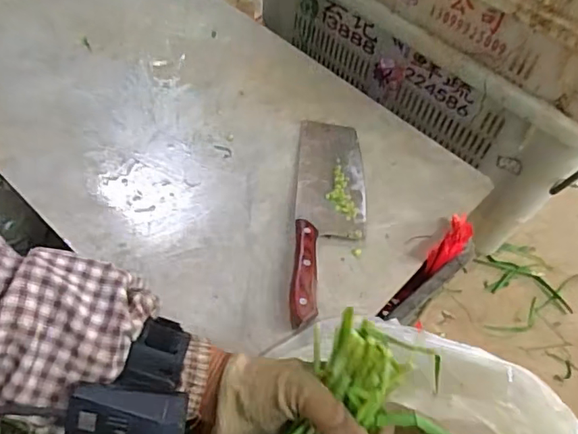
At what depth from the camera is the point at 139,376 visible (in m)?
0.345

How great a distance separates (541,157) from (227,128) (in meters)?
0.423

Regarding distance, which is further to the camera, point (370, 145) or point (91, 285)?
point (370, 145)

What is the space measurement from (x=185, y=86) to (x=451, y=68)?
0.366 m

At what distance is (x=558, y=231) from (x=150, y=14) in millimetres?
841

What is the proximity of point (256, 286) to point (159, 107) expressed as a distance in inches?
11.19

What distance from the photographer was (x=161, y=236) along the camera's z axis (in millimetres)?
548

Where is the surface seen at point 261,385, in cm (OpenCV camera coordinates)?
(-1.8, 11.3, 34.9)

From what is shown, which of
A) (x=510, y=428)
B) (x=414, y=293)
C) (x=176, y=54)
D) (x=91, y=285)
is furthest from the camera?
(x=176, y=54)

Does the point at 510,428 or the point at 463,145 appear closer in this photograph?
the point at 510,428

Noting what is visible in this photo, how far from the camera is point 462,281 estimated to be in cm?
91.5

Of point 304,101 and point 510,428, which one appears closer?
point 510,428

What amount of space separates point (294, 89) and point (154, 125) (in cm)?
19.2

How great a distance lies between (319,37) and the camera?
0.877 m

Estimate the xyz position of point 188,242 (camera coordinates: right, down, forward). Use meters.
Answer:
(-0.106, 0.027, 0.546)

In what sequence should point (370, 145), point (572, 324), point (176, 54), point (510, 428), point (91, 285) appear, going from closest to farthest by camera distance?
point (91, 285) → point (510, 428) → point (370, 145) → point (176, 54) → point (572, 324)

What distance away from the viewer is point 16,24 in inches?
28.66

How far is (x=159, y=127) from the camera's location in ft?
2.095

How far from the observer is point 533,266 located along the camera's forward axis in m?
0.942

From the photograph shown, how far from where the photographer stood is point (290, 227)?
55.9cm

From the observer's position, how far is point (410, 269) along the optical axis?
552mm

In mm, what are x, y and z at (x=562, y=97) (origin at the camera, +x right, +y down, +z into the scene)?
(342, -149, 650)

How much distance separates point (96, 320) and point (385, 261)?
12.34 inches
